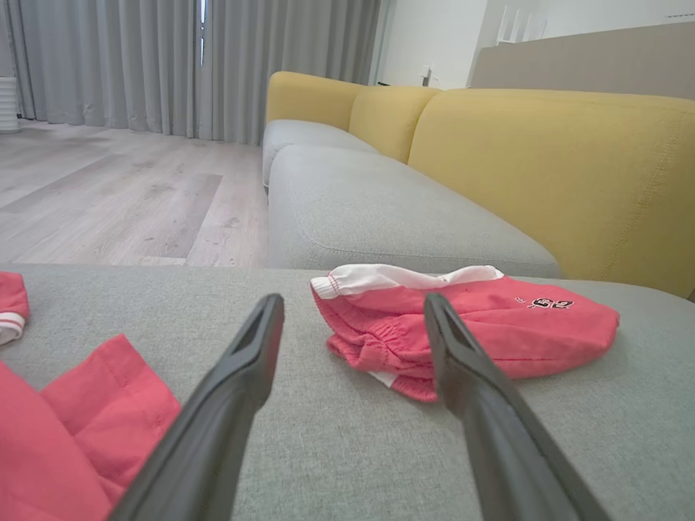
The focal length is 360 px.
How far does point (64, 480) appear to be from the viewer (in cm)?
13.4

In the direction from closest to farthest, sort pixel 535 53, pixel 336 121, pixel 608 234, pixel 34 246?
pixel 608 234
pixel 34 246
pixel 535 53
pixel 336 121

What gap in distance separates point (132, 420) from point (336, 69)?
364.8 centimetres

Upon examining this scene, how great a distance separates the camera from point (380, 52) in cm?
312.5

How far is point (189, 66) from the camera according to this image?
120.71 inches

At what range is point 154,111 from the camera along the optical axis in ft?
10.308

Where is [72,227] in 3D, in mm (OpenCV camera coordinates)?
(-972, -117, 1239)

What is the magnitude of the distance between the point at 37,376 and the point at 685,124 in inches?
37.02

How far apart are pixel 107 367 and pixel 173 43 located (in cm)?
360.2

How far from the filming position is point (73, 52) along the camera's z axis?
2.834 metres

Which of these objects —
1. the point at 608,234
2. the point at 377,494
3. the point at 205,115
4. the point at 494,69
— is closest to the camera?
the point at 377,494

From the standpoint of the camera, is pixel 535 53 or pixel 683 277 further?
pixel 535 53

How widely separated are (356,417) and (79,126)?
3.822 m

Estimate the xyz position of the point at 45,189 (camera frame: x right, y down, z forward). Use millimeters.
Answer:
(-1327, -315, 1542)

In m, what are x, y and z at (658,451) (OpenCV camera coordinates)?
(0.209, 0.128, 0.221)

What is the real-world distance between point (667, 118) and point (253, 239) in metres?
1.226

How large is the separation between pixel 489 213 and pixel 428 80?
5.273 feet

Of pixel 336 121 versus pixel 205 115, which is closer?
pixel 336 121

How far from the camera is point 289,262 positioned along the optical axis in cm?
63.1

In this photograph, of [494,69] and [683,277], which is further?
[494,69]

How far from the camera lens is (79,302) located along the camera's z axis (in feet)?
0.929

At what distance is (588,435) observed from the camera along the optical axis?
0.733ft

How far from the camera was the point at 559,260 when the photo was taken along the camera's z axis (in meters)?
0.778
